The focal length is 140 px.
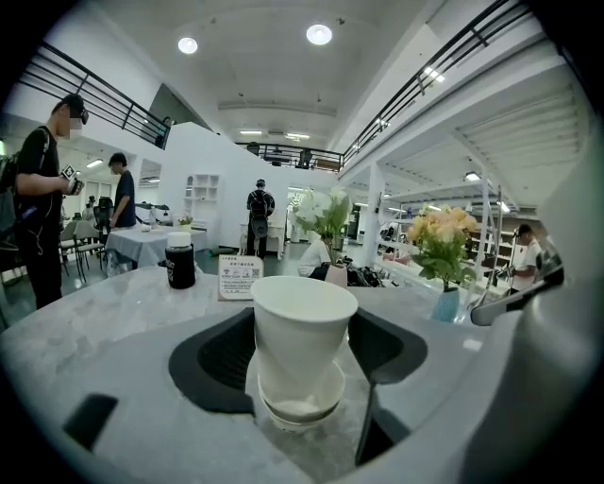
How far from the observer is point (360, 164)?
3317mm

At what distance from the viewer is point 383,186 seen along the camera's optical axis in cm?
275.8

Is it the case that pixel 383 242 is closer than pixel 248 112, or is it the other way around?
pixel 383 242

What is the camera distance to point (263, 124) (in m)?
5.038

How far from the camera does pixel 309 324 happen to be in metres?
0.063

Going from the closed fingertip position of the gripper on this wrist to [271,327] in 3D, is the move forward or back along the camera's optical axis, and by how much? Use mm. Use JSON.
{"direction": "back", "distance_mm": 42}

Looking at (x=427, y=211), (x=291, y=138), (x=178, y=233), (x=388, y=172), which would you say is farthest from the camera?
(x=291, y=138)

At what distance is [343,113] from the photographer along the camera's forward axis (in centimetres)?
415.8

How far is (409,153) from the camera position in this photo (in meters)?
2.057

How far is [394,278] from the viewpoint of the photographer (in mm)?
2294

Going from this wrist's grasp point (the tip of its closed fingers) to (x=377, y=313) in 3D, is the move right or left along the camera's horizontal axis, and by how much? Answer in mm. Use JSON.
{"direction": "right", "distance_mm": 197}

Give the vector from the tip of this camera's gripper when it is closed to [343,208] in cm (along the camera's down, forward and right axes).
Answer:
(-11.5, 17.4, 7.7)

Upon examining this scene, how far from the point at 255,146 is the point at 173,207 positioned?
132.89 inches

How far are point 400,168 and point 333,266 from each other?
393.1cm

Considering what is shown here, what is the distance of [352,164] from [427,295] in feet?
13.632

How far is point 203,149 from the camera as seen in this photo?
9.454 feet

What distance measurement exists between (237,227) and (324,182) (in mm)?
3283

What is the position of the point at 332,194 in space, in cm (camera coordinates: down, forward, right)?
(-8.7, 27.0, 5.9)

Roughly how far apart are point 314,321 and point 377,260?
10.817 ft

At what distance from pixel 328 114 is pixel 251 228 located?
538.2 centimetres

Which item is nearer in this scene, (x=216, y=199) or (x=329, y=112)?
(x=216, y=199)

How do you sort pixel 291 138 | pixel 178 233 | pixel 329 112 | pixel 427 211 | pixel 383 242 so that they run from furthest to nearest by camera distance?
pixel 291 138, pixel 329 112, pixel 383 242, pixel 178 233, pixel 427 211

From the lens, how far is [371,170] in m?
2.816

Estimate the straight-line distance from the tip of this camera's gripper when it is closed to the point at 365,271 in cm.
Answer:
261.7

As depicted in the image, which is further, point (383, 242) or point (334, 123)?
point (334, 123)

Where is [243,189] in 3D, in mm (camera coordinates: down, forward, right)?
(-1191, 3218, -1448)

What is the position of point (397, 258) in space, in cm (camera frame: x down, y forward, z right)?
(47.5, 299.5, 224.9)
